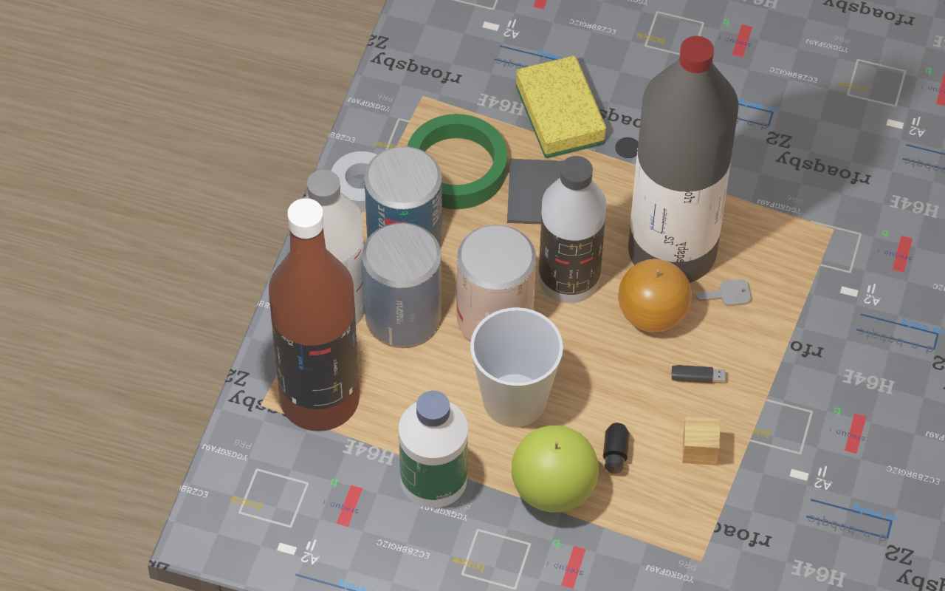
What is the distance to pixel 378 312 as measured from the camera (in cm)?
250.4

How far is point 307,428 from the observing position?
2.490 metres

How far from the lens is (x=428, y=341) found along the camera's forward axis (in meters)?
2.549

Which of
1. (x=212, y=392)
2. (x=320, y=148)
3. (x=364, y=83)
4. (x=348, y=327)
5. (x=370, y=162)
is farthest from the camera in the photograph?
(x=320, y=148)

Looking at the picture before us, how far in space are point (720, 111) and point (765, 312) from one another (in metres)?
0.264

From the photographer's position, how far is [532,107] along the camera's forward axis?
2673 mm

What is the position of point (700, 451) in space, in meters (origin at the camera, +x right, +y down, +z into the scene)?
(0.211, 0.144, 2.455)

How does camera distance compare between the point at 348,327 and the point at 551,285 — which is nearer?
the point at 348,327

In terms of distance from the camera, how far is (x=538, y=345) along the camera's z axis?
2.481 metres

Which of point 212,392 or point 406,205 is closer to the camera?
point 406,205

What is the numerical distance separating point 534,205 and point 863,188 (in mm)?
331

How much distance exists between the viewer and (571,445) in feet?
7.882

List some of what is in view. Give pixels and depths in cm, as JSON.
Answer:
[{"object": "cup", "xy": [515, 364], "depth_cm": 251.4}, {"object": "coin", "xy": [627, 147], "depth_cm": 267.8}]

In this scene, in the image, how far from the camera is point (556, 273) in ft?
8.329

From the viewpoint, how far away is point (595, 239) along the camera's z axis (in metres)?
2.499

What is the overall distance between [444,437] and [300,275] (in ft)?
0.655

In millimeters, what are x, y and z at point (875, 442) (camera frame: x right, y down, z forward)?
(379, 139, 2490)

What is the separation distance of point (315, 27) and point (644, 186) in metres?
1.344
